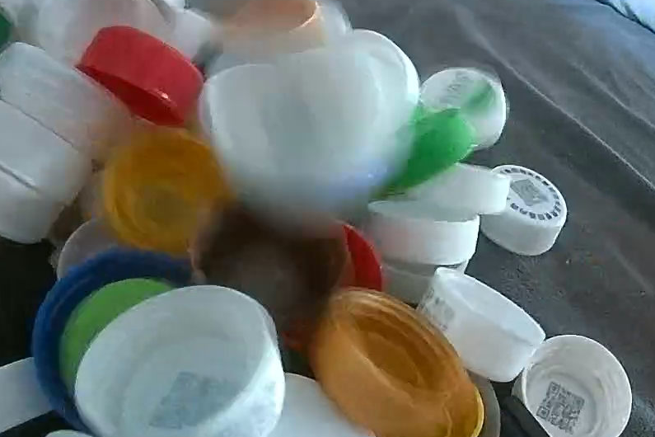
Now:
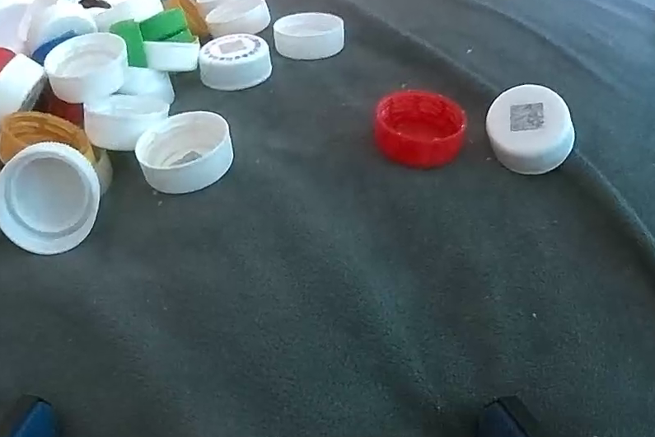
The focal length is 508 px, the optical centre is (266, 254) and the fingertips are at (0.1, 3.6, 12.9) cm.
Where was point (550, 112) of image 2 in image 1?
out of view
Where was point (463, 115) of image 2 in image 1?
out of view
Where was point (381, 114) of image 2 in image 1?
out of view
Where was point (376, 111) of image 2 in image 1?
out of view
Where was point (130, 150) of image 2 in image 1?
[509, 383]
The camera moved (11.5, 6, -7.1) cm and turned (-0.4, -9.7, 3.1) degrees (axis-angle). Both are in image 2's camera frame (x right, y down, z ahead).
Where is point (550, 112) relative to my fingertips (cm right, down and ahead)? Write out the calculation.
Same point in image 1: out of view, so can't triangulate
Depth ≈ 14.0 cm
Right of the camera ≈ 9.1 cm
Down from the camera ≈ -4.6 cm
Offset = (right, down, depth) - fingertips = (9.1, -4.6, 14.0) - (0.1, 3.6, 12.9) = (9.0, -8.2, 1.1) cm
Between the fingers? no
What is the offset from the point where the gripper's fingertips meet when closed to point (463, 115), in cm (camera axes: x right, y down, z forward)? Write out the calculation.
Same point in image 1: out of view, so can't triangulate
Depth ≈ 15.3 cm
Right of the camera ≈ 6.4 cm
Down from the camera ≈ -4.6 cm
Offset = (right, down, depth) - fingertips = (6.4, -4.6, 15.3) - (0.1, 3.6, 12.9) = (6.3, -8.2, 2.4) cm
Between the fingers? no
